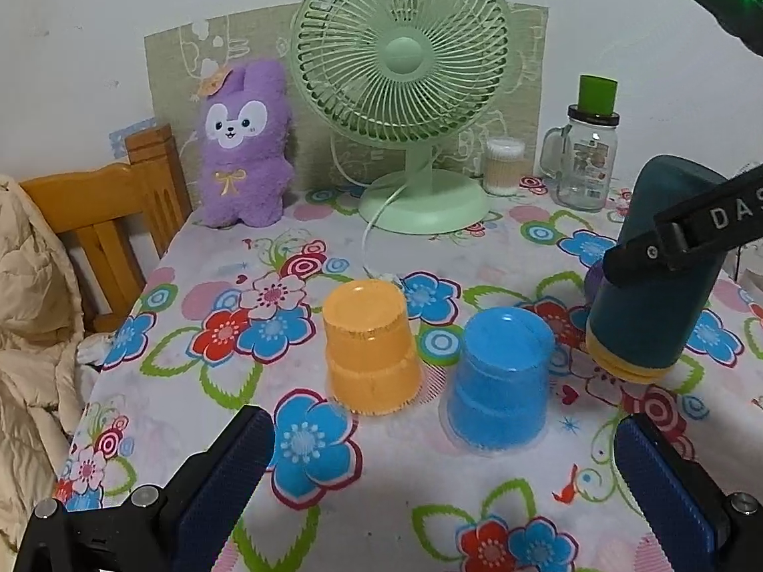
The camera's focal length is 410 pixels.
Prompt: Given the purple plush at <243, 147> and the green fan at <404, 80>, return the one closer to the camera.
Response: the green fan

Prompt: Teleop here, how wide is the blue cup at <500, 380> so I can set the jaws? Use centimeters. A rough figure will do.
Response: about 6 cm

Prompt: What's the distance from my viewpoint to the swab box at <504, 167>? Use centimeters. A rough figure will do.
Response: about 55 cm

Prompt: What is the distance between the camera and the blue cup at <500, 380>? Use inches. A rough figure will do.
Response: about 8 in

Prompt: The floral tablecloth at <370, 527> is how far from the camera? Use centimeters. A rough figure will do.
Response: about 21 cm

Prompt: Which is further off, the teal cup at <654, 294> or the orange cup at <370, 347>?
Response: the orange cup

